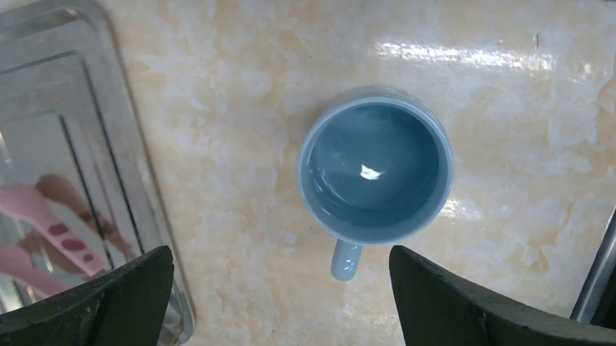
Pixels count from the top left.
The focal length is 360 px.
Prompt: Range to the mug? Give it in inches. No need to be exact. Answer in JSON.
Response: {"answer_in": 11}

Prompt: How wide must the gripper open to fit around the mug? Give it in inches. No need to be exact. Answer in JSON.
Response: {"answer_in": 4}

